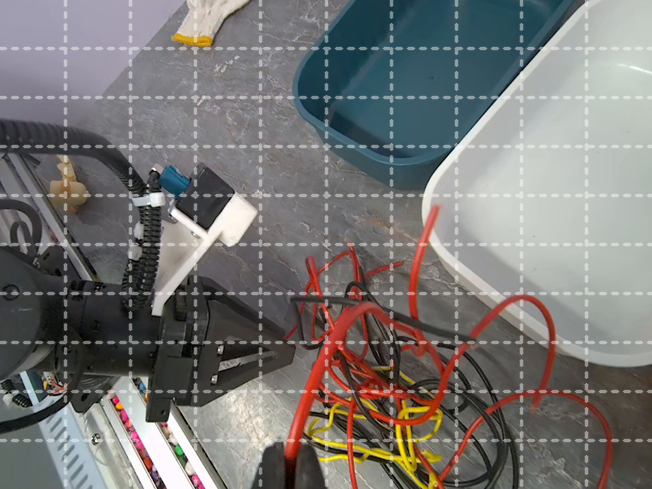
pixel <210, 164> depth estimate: 42 centimetres
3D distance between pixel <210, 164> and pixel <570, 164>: 35 centimetres
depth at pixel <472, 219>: 33 centimetres
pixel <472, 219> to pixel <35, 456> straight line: 48 centimetres
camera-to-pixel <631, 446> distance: 26 centimetres
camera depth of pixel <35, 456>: 35 centimetres
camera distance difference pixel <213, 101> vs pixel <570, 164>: 13 centimetres
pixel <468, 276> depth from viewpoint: 25 centimetres
